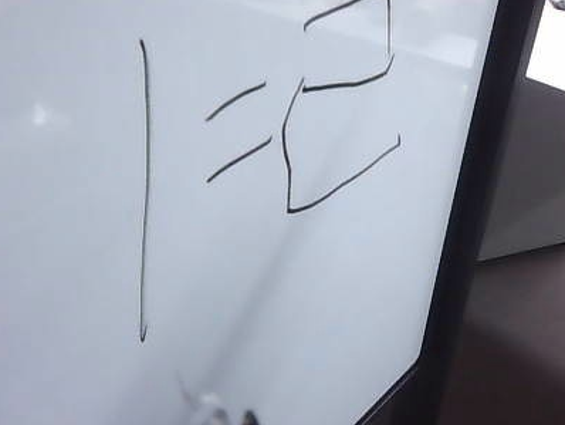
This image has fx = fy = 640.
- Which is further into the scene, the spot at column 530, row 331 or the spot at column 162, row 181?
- the spot at column 530, row 331
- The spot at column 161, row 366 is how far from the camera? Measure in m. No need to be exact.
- 0.29 m
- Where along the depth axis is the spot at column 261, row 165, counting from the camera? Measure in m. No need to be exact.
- 0.28 m
